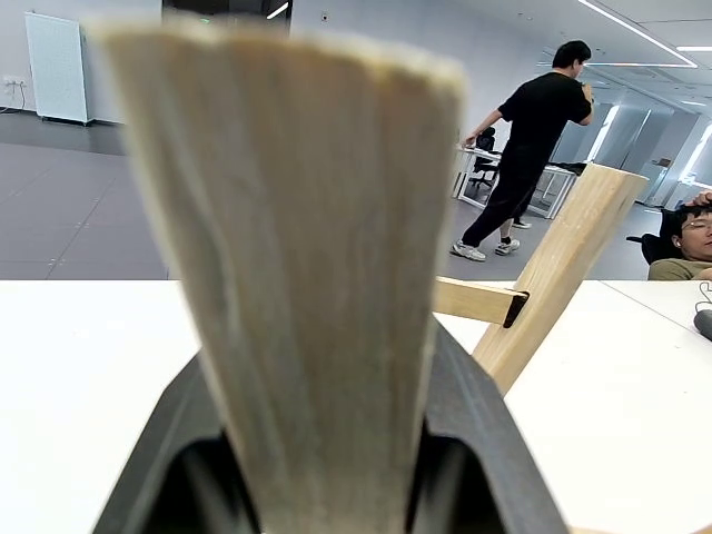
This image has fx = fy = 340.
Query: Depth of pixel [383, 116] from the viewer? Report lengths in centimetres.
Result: 4.5
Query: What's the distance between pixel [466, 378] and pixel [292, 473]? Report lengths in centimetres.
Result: 3.6
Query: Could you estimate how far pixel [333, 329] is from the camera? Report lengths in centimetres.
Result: 5.3
